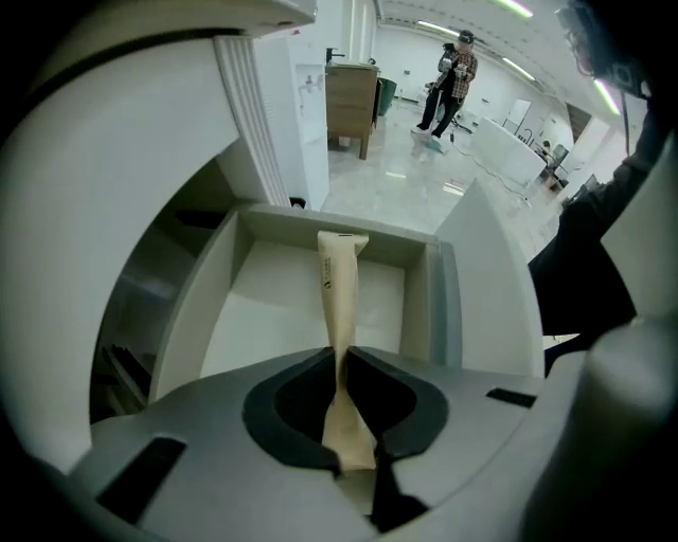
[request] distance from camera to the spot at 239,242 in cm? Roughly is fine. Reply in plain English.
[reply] From the viewpoint of this photo, the spot at 239,242 is 18 cm away.
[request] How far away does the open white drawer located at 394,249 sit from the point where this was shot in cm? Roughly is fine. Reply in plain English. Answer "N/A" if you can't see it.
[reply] From the look of it, the open white drawer located at 394,249 is 17 cm from the camera.
